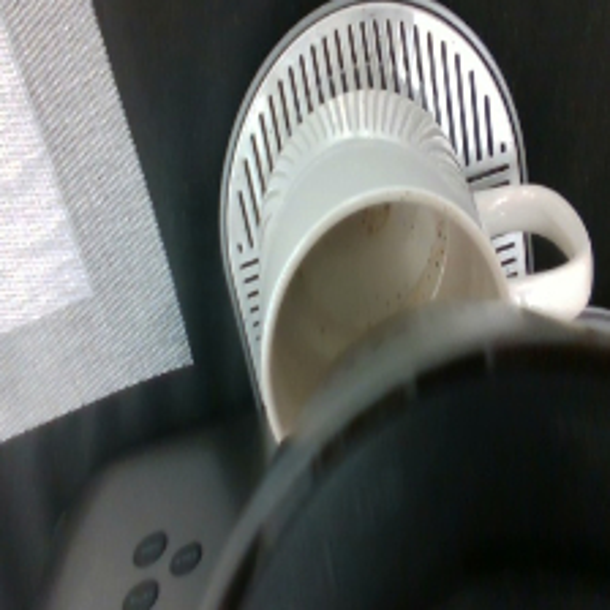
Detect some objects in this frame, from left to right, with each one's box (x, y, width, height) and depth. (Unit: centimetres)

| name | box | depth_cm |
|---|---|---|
| white cloth | [0, 0, 191, 441] | 36.1 |
| white mug | [259, 90, 335, 351] | 32.6 |

